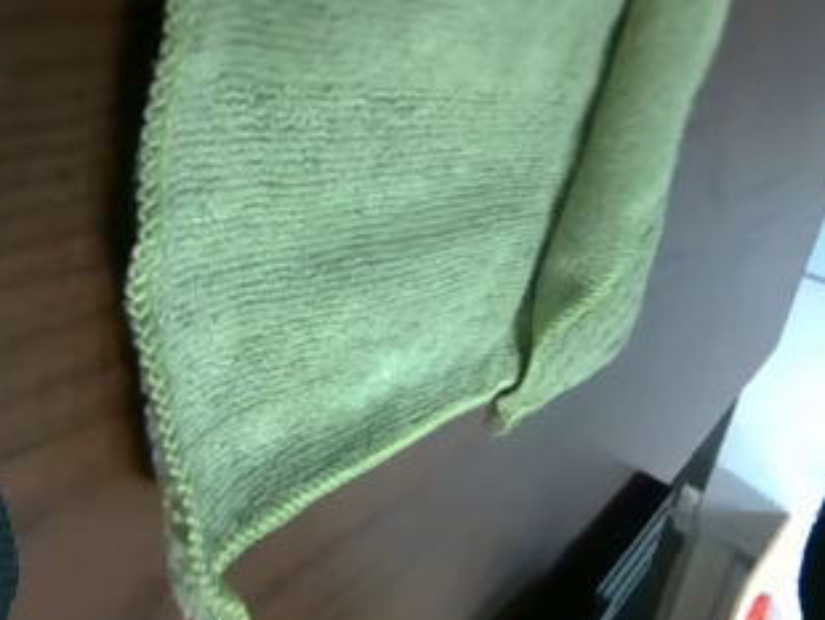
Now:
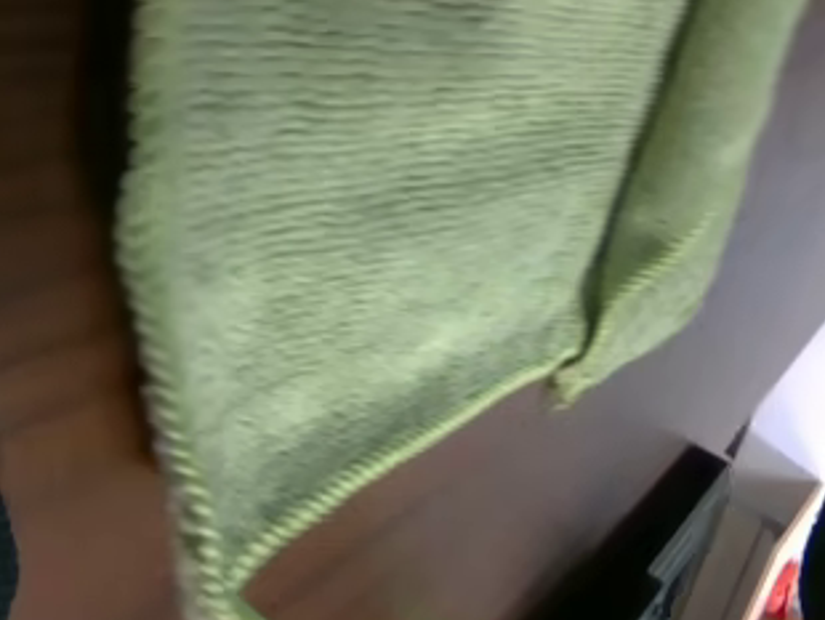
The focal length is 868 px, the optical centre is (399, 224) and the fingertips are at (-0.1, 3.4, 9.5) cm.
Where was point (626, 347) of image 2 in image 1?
[558, 377]
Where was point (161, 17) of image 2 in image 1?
[159, 131]
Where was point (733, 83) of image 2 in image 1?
[638, 148]
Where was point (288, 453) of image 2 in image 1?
[256, 468]
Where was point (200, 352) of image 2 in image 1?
[185, 382]
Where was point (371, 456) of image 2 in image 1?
[327, 471]
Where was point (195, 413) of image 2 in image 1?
[181, 432]
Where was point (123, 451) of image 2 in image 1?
[121, 464]
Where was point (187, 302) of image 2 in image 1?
[175, 342]
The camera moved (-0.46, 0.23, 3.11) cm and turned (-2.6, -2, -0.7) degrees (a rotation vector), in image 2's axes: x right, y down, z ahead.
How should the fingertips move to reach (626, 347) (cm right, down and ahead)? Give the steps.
In image 1: (558, 377)
Lens distortion: small
Corrected for the turn = (558, 377) rotated by (2.6, 2, 0.7) degrees = (587, 340)
Disparity in x = 587 - 626 = -39 px
Pixels from centre = 587 - 399 = 188 px
Depth = (focal length * move right - pixels from centre * move ahead) / disparity = (868 * (-0.46) - 188 * 3.11) / (-39) = (-399.28 - 584.68) / (-39) = -983.96 / (-39) = 25.2 cm
Right of the camera = (x - centre x) * depth / focal length = (626 - 399) * 25.2 / 868 = 6.6 cm
Down from the camera = (y - centre y) * depth / focal length = (347 - 224) * 25.2 / 868 = 3.6 cm
Offset = (right, down, depth) - fingertips = (6.6, 3.6, 25.2) - (-0.1, 3.4, 9.5) = (6.7, 0.2, 15.7) cm
Would closing now pinch that exact spot? no
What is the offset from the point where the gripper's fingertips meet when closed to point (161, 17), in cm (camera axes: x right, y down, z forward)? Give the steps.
In image 1: (159, 131)
Lens distortion: small
Corrected for the turn = (159, 131) rotated by (2.6, 2, 0.7) degrees = (191, 89)
Disparity in y = 89 - 17 = 72 px
Pixels from centre = 89 - 224 = -135 px
Depth = (focal length * move down - pixels from centre * move ahead) / disparity = (868 * 0.23 - (-135) * 3.11) / 72 = (199.64 - (-419.85)) / 72 = 619.49 / 72 = 8.6 cm
Right of the camera = (x - centre x) * depth / focal length = (161 - 399) * 8.6 / 868 = -2.4 cm
Down from the camera = (y - centre y) * depth / focal length = (17 - 224) * 8.6 / 868 = -2.1 cm
Offset = (right, down, depth) - fingertips = (-2.4, -2.1, 8.6) - (-0.1, 3.4, 9.5) = (-2.3, -5.5, -0.9) cm
Would closing now pinch that exact spot? no
